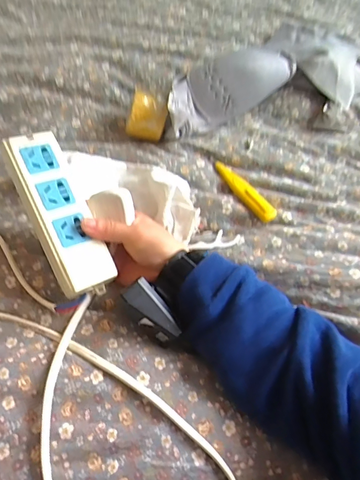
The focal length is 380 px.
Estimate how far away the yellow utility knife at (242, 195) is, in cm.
48.1
